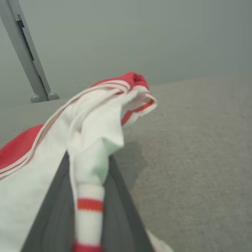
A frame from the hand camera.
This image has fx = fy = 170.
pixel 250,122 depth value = 24 cm
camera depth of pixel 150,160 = 19 cm
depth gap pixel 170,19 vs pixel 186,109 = 23 cm
